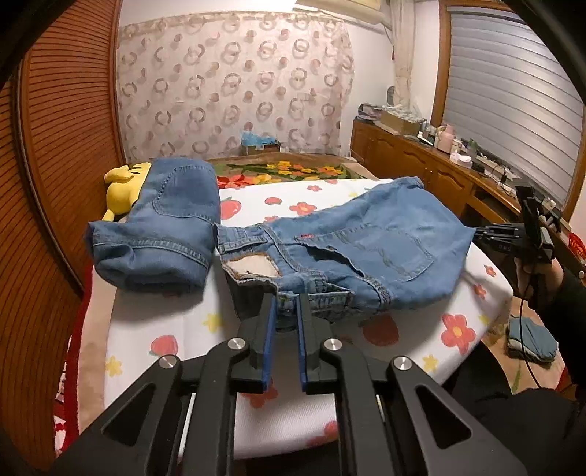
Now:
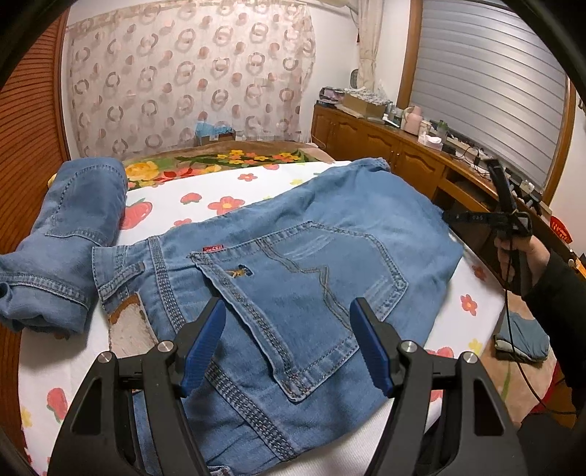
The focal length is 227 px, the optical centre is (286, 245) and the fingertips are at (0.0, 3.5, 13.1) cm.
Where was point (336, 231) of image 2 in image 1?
[386, 230]
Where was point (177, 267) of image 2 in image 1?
[288, 243]
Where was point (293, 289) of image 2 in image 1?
[365, 259]
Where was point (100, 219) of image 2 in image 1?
[211, 207]
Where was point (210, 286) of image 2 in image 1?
[312, 255]
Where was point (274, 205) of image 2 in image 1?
[344, 210]
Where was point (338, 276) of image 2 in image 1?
[392, 255]
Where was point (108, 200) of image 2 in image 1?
[214, 194]
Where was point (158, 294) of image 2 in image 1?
[280, 257]
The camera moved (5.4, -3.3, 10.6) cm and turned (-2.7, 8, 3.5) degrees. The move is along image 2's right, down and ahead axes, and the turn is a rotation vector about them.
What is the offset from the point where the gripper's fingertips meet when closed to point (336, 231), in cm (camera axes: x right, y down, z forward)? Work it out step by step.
Match in image 1: (386, 230)
Lens distortion: too large to triangulate
Estimated depth ≈ 24.5 cm
Right of the camera = (x - centre x) * depth / focal length = (336 - 286) * 24.5 / 227 = 5.4 cm
Down from the camera = (y - centre y) * depth / focal length = (231 - 245) * 24.5 / 227 = -1.5 cm
From the fingertips = (right, down, depth) - fingertips = (5.4, -1.5, 24.5) - (0.0, 3.5, 13.1) = (5.4, -5.0, 11.4) cm
Between the fingers? no
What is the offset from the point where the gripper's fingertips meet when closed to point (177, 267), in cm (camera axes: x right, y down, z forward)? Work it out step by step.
Match in image 1: (288, 243)
Lens distortion: too large to triangulate
Estimated depth ≈ 17.4 cm
Right of the camera ≈ -9.1 cm
Down from the camera ≈ 1.8 cm
From the fingertips = (right, down, depth) - fingertips = (-9.1, 1.8, 17.4) - (0.0, 3.5, 13.1) = (-9.1, -1.7, 4.3) cm
Between the fingers? no
